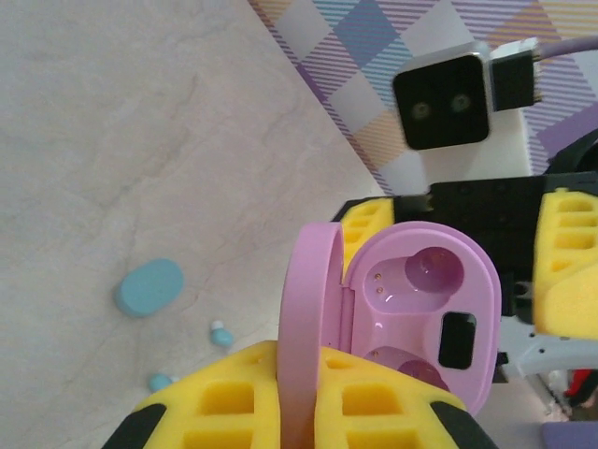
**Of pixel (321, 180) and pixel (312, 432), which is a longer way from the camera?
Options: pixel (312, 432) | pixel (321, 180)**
pixel (321, 180)

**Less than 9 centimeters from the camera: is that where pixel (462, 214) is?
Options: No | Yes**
No

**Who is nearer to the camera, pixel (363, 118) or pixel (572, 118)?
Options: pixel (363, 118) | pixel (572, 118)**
pixel (572, 118)

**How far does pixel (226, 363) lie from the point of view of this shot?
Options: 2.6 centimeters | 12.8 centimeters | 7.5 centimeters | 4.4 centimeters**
7.5 centimeters

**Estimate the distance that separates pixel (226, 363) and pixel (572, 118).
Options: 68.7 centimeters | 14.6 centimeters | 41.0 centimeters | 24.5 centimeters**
68.7 centimeters

